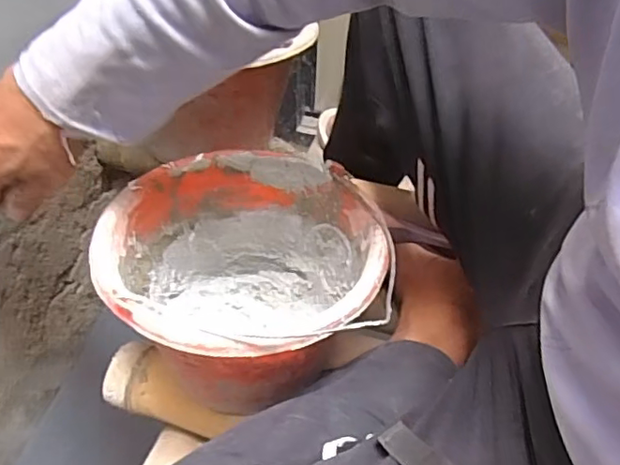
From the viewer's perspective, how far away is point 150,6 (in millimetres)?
363

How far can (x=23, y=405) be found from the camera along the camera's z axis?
65.4 cm

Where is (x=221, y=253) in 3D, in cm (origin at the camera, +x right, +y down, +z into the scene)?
(-9.4, 2.3, 61.4)

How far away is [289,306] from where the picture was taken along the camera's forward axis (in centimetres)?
58.7

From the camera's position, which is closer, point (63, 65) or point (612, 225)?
point (612, 225)

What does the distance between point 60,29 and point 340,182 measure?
10.40 inches

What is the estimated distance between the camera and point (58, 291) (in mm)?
684

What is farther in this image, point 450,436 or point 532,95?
point 532,95

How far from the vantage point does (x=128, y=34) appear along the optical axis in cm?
37.1

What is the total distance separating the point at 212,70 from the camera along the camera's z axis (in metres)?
0.409

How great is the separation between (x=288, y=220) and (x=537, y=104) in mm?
263

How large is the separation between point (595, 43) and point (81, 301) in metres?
0.654

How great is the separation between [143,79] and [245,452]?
0.863 feet

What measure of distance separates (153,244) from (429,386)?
281 mm

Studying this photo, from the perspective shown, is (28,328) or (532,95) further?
(28,328)

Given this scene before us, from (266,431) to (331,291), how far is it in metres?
0.189

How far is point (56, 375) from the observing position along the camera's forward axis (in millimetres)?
711

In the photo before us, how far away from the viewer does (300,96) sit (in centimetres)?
96.2

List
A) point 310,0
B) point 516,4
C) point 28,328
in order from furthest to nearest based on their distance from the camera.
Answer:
point 28,328, point 310,0, point 516,4

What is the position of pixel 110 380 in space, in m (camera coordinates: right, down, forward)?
(-0.191, 0.142, 0.555)

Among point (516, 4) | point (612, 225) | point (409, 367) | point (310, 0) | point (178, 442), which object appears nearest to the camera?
point (612, 225)

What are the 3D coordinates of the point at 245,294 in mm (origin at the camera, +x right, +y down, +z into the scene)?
(-66, 64, 590)

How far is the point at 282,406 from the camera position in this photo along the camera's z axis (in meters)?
0.435
